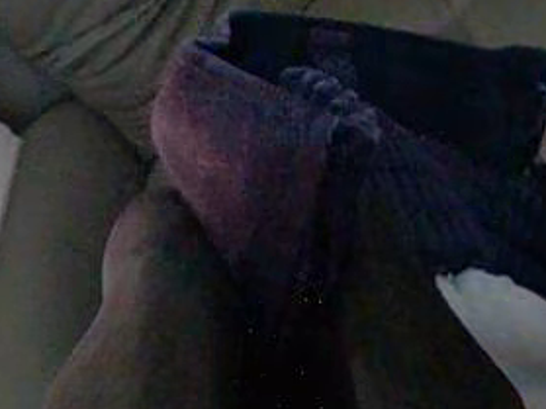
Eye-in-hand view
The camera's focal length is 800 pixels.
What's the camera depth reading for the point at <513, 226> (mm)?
128 mm
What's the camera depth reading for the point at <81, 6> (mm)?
1012 mm
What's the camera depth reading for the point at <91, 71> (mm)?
1065 mm
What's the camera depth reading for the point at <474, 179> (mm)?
127 mm
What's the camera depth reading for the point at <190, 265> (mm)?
69 mm
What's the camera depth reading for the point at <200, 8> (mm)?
986 mm
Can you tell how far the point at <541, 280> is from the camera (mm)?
128 mm
